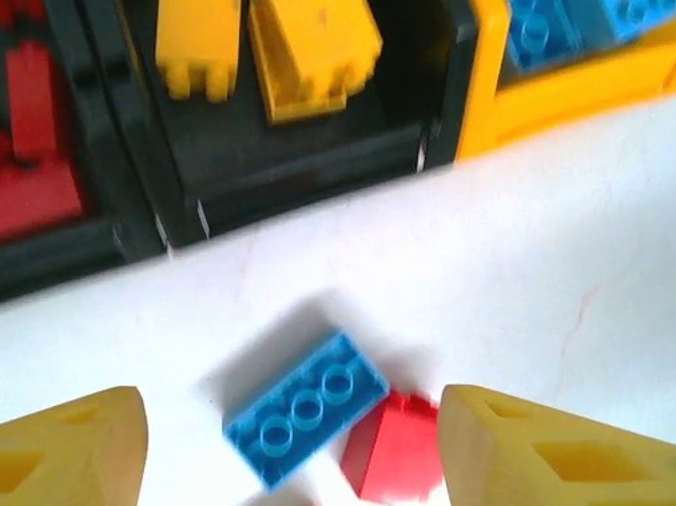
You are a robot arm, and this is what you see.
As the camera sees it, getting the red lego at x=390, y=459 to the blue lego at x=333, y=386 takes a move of 0.9 inches to the left, 1.0 inches up and 0.4 inches forward.
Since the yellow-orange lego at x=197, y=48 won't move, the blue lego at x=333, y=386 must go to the left in the image to meet it.
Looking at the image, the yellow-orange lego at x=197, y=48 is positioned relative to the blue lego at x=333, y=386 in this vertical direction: up.
